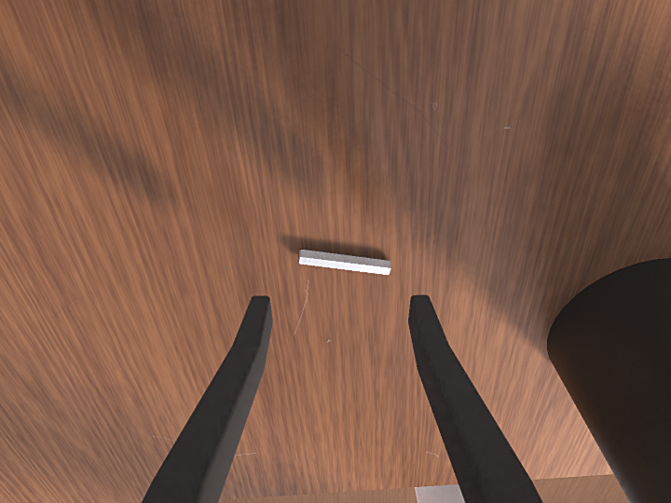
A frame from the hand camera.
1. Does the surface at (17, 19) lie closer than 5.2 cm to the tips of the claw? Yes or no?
no
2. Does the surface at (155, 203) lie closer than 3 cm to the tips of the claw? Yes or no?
no
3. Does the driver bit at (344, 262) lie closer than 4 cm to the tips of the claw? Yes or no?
yes
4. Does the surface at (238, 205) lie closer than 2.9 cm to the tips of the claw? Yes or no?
no
